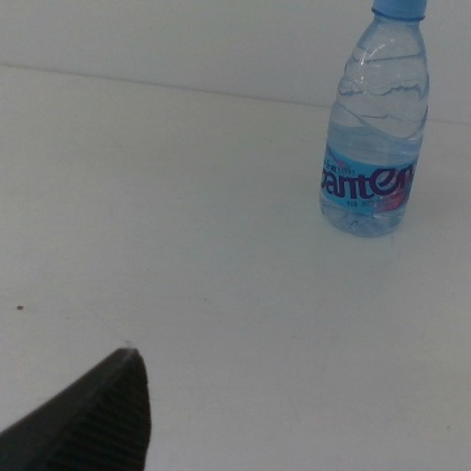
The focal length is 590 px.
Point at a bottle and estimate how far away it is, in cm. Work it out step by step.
Pixel: (378, 113)
Opposite edges: (333, 107), (424, 123)
Apparent size = sqrt((424 - 333)^2 + (123 - 107)^2) = 92 px
Real size: about 6.3 cm
Depth = focal length * real size / apparent size = 590 * 6.3 / 92 = 40.4 cm
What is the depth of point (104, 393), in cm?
9.6
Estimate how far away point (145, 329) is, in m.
0.329
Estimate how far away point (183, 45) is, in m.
0.602
